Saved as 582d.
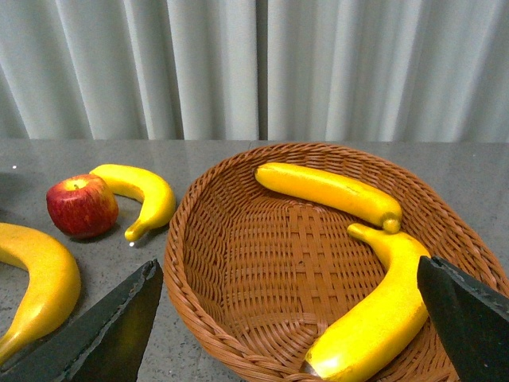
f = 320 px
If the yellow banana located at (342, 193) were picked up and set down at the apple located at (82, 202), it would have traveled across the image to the left.
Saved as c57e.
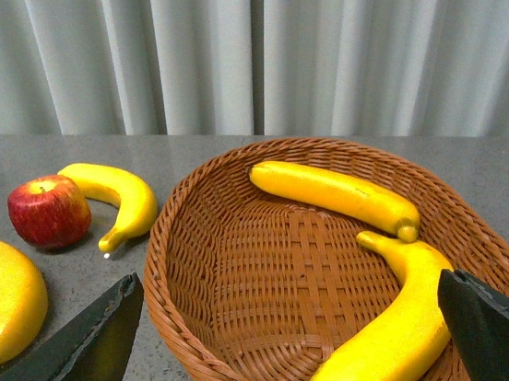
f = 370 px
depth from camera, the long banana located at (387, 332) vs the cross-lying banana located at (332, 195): closer
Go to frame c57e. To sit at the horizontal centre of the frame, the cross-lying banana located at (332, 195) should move left.
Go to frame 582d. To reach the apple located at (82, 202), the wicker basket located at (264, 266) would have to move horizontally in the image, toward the left.
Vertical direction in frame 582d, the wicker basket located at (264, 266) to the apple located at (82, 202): up.
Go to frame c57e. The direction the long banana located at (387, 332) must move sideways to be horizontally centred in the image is left.
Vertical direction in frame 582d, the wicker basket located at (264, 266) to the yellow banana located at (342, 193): up.
